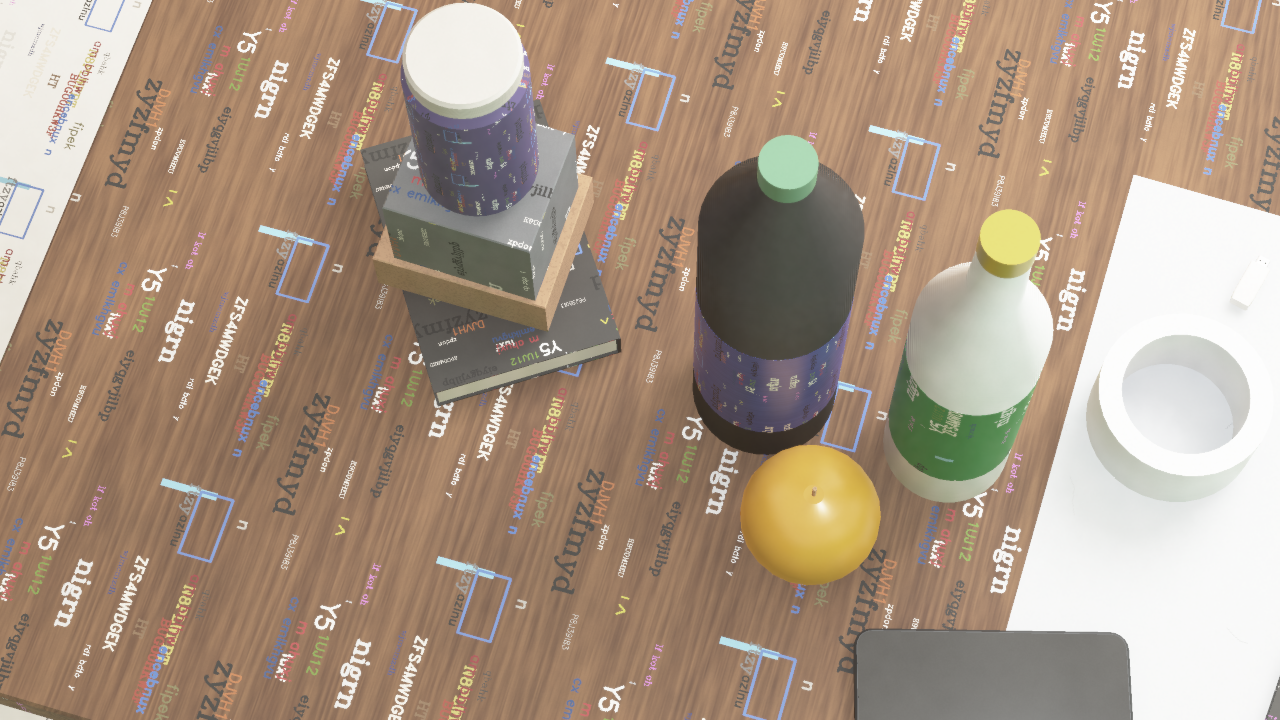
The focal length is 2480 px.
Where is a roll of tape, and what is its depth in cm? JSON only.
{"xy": [1200, 355], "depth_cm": 150.3}
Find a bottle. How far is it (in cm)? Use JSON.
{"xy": [774, 297], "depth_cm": 128.8}
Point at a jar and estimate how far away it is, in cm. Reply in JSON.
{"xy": [470, 109], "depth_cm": 130.0}
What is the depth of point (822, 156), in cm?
158.1
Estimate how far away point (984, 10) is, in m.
1.619
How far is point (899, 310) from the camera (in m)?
1.541
